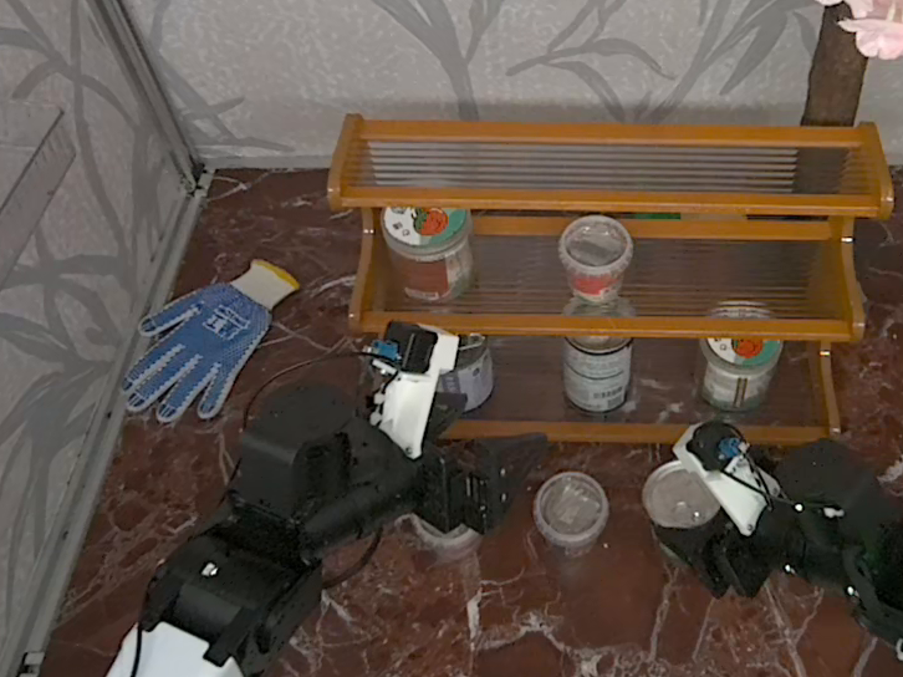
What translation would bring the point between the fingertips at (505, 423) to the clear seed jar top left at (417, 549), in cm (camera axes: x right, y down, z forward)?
-10.0, 15.4, 15.4
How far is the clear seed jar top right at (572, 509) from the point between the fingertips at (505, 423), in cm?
16.8
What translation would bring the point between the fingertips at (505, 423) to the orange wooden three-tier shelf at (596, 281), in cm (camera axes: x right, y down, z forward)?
7.6, -11.0, 12.8
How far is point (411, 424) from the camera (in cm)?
65.7
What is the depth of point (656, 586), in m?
0.876
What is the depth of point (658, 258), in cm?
86.0
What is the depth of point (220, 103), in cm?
119.3
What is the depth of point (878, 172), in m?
0.801
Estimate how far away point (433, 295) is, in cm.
89.4
